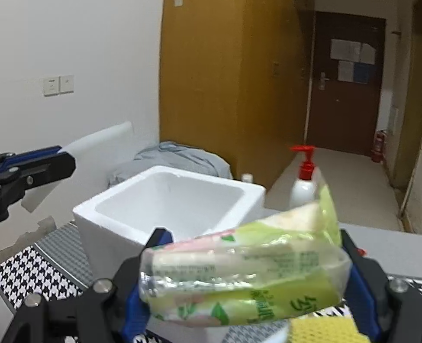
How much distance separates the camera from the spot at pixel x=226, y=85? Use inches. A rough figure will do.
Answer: 58 in
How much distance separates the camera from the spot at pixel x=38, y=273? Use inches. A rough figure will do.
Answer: 15 in
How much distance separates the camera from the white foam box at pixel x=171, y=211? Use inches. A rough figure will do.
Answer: 16 in
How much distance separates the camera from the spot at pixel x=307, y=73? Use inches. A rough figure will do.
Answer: 131 in
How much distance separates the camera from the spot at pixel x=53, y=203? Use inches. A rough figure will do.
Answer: 46 in
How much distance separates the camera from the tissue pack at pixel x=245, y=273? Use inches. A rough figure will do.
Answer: 3 in
